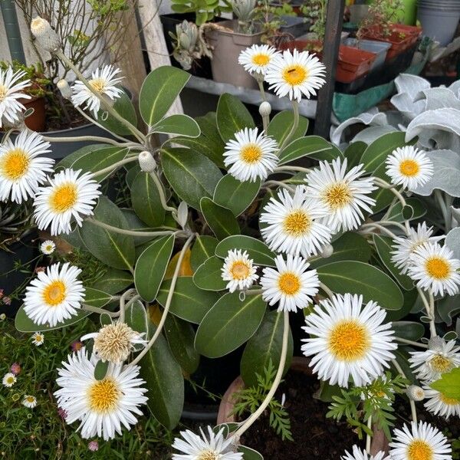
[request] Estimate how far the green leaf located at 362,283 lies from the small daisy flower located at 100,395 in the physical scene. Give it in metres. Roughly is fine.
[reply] 0.23
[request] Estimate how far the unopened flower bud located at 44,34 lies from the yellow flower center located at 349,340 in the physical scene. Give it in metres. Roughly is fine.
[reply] 0.30
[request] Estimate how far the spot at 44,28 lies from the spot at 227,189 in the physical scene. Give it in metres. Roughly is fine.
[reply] 0.20
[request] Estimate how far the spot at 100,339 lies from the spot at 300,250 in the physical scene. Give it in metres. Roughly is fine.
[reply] 0.16
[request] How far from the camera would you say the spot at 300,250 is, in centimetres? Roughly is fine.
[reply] 53
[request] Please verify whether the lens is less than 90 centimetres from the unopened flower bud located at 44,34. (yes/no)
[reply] Yes
